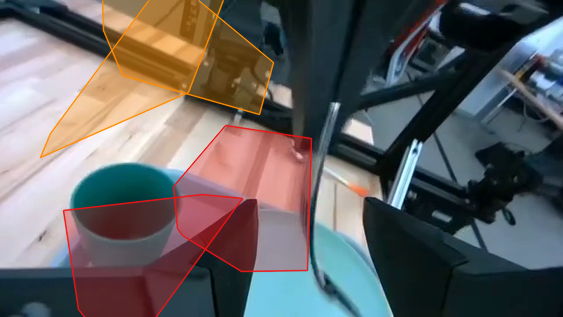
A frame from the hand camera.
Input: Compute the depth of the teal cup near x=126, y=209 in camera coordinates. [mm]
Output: 278 mm
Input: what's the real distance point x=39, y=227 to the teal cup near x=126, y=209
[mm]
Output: 94 mm
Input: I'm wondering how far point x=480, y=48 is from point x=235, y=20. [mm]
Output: 372 mm
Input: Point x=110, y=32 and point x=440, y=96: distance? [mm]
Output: 610 mm
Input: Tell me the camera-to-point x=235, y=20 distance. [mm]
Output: 429 mm
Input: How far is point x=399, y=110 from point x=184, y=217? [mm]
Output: 2792 mm
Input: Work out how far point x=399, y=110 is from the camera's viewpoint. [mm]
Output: 2785 mm
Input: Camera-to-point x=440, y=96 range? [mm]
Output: 457 mm
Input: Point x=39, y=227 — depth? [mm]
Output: 284 mm
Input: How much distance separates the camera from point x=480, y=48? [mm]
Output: 138 mm
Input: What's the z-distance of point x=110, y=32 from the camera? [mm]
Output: 543 mm
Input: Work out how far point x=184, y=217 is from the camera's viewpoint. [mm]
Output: 352 mm
